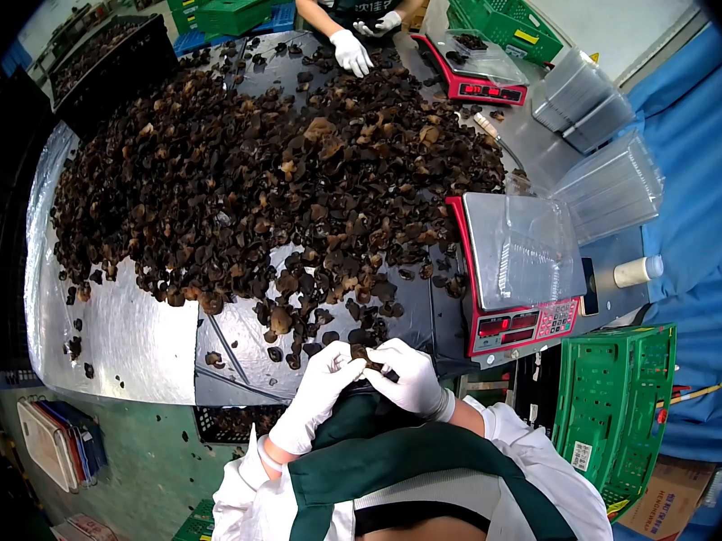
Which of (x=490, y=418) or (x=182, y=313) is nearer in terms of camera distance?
(x=490, y=418)

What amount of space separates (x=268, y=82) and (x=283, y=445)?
839 millimetres

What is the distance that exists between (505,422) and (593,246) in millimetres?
685

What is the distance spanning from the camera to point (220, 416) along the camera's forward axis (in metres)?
1.021

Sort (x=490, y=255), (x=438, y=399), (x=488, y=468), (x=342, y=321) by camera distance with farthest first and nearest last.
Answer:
(x=342, y=321), (x=490, y=255), (x=438, y=399), (x=488, y=468)

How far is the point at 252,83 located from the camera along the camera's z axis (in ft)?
2.022

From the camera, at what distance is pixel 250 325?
49.0cm

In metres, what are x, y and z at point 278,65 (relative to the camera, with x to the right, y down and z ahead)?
(-0.252, -0.618, 0.645)

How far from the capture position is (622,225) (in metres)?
0.446

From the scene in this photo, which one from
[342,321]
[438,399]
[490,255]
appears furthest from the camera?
[342,321]

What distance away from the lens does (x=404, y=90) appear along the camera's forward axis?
0.605 meters

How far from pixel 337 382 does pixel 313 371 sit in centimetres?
3.6

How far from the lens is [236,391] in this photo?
1.509ft

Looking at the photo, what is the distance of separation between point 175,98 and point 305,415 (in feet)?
2.343

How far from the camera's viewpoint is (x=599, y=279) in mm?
617

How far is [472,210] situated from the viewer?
1.553ft

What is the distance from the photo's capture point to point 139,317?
471 millimetres

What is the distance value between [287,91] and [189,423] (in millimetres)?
1583

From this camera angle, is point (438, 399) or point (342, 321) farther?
point (342, 321)

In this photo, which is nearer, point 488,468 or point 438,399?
point 488,468

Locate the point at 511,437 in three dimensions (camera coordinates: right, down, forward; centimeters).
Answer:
(21.7, 24.2, 30.6)

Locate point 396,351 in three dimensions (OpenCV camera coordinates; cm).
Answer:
(4.4, 9.9, 33.1)

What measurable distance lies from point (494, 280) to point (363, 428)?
32.5 cm
